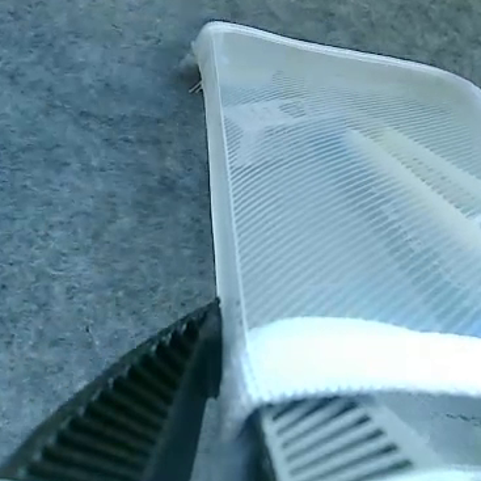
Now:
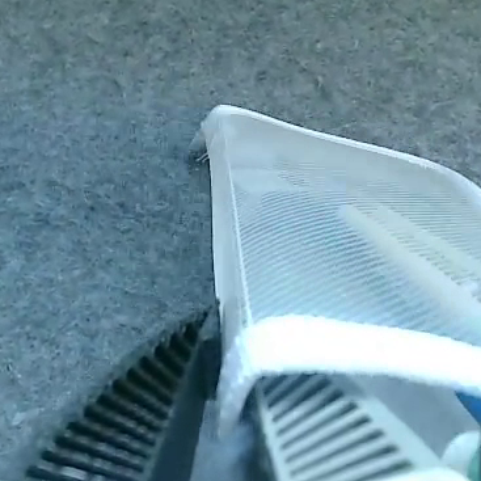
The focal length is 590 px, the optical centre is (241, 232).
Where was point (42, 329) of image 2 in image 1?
[134, 300]
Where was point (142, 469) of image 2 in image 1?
on the gripper
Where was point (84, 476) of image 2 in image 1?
on the gripper
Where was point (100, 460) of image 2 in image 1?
on the gripper
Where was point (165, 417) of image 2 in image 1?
on the gripper
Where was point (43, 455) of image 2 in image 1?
on the gripper
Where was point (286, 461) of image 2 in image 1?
on the gripper
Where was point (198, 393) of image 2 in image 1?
on the gripper
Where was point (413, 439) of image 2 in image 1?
on the gripper
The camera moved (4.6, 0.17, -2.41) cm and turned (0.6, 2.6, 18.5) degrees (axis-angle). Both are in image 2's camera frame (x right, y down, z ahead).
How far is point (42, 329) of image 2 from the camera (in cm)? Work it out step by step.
Match in image 1: (134, 300)
Lens distortion: small
Corrected for the turn = (134, 300) rotated by (-0.6, -2.6, -18.5) degrees = (135, 342)
Shift in x = 135 − 42 = 93 px
Pixels from centre = 135 − 241 = -106 px
Depth = (focal length × move right − pixels from centre × move ahead) / shift = (590 × 4.6 − (-106) × (-2.41)) / 93 = (2714 − 255.46) / 93 = 2458.54 / 93 = 26.4 cm
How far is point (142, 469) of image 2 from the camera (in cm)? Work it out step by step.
Match in image 1: it moves with the camera, so can't triangulate
Depth by eye ≈ 8.9 cm
